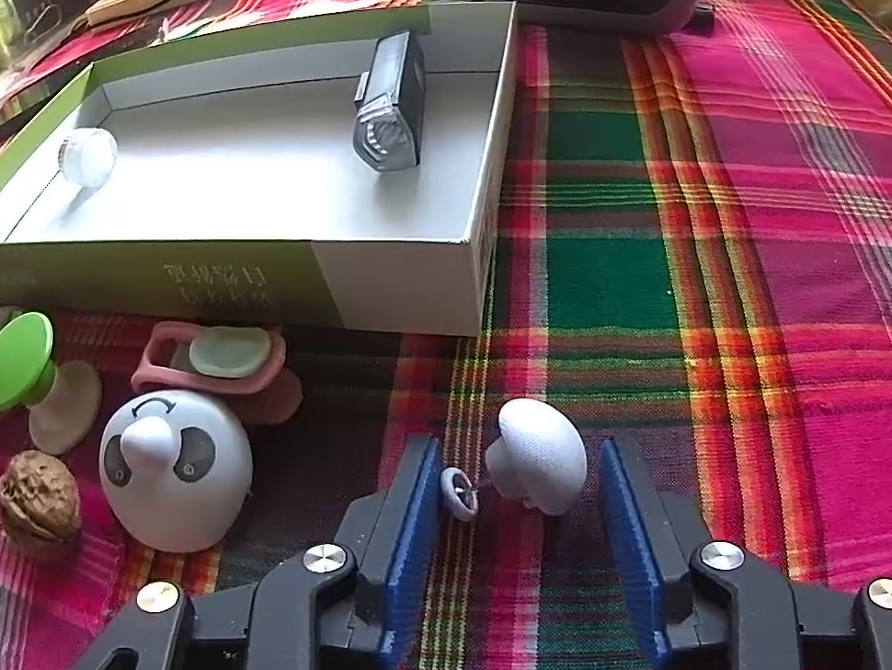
the white mushroom charm at <534, 455> depth estimate: 10.6 centimeters
the white mushroom charm at <534, 455> physical width: 2.0 centimeters
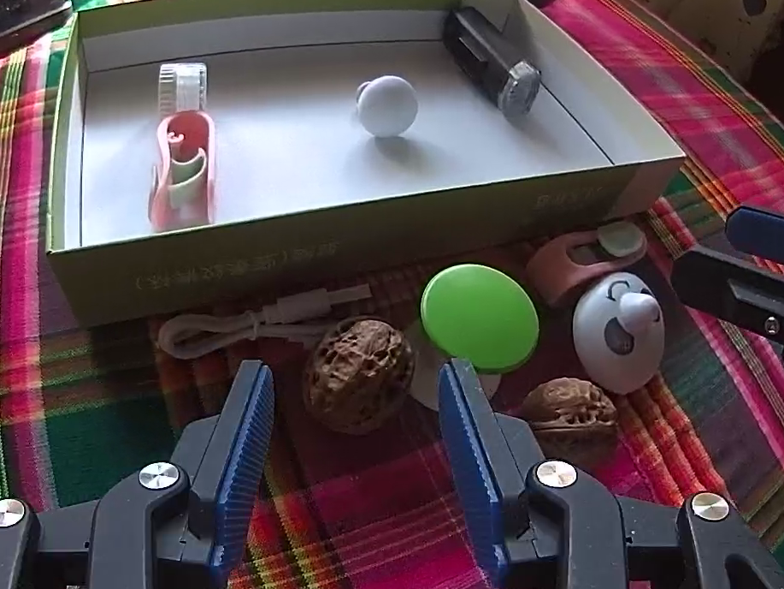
the walnut at <359, 373> depth estimate: 12.3 centimeters
the white ball at <386, 105> physical width: 2.6 centimeters
